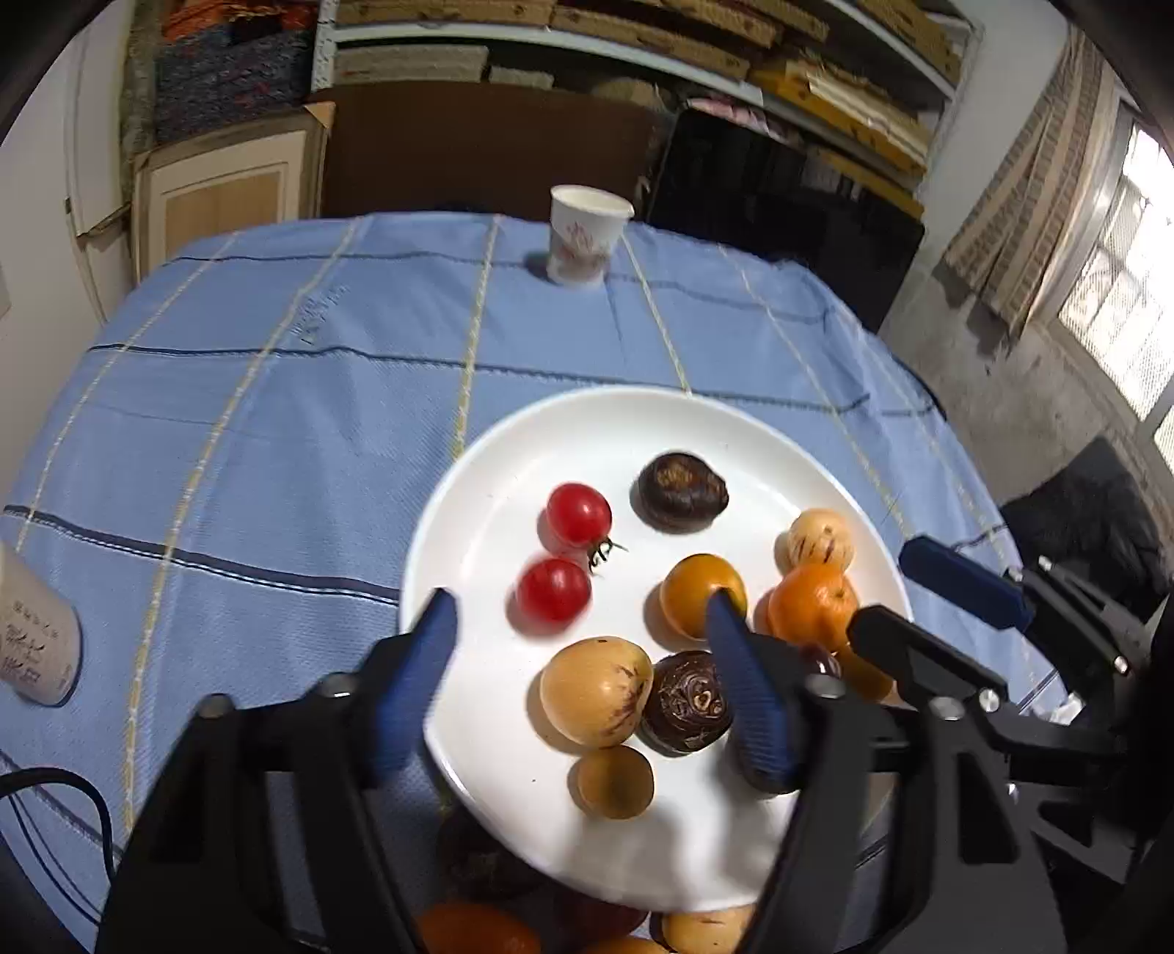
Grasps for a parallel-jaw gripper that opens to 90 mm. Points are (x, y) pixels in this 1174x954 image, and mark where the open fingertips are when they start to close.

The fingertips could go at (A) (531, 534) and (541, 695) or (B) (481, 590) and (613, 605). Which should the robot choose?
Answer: B

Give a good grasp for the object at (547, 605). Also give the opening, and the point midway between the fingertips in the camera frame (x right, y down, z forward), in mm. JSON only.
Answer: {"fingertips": [[461, 591], [630, 614]], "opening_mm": 72, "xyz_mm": [-13, 49, 181]}

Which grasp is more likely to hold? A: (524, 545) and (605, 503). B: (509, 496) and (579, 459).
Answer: A

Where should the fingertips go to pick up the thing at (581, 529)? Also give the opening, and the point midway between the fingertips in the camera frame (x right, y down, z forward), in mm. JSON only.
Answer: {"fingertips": [[503, 522], [643, 541]], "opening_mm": 66, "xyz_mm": [-2, 22, 207]}

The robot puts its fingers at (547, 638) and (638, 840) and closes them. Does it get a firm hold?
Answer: Yes

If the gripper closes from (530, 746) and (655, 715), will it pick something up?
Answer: Yes

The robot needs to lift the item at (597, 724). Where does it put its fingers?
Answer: [[509, 737], [659, 731]]

